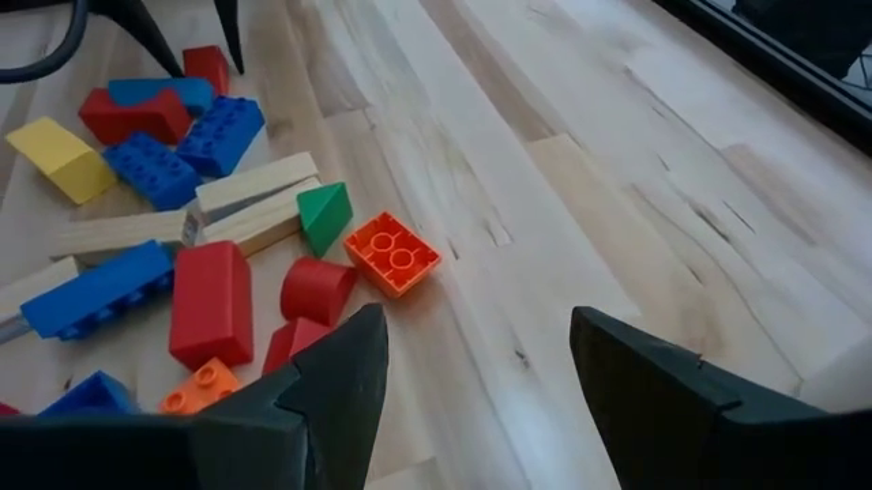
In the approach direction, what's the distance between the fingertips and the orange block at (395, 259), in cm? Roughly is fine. 13 cm
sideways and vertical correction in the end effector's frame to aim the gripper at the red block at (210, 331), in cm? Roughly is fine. left: 12 cm, down: 5 cm
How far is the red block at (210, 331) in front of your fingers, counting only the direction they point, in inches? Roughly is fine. 3 in
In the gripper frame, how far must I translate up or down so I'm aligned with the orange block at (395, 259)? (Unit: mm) down: 36 mm
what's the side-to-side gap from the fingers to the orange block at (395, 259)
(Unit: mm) left: 37 mm
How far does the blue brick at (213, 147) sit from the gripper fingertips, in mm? 262 mm
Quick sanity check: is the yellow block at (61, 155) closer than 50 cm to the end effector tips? yes
